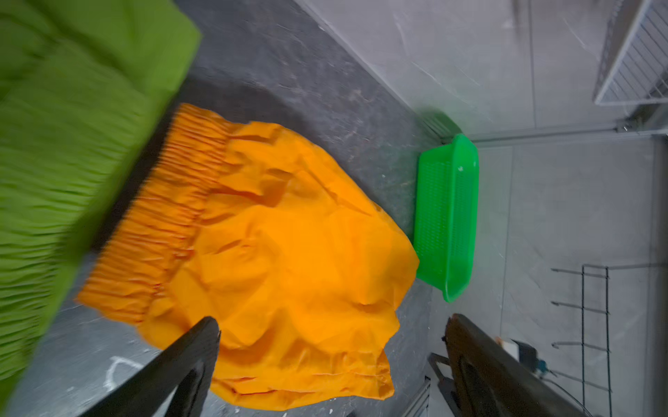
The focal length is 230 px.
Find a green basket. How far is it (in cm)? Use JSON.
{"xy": [446, 204], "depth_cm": 52.4}
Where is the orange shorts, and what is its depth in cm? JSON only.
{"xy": [251, 239], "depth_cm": 21.9}
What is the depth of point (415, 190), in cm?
59.8
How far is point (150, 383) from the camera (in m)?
0.063
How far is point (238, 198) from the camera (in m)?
0.200
